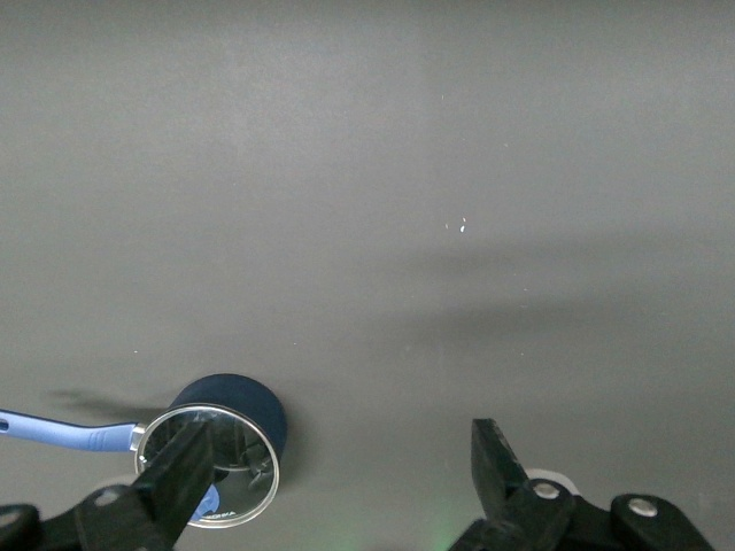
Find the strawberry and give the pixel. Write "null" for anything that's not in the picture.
null

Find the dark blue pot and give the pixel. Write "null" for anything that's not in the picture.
<247, 396>

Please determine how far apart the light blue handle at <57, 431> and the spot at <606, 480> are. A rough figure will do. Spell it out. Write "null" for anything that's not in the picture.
Seventy-one centimetres

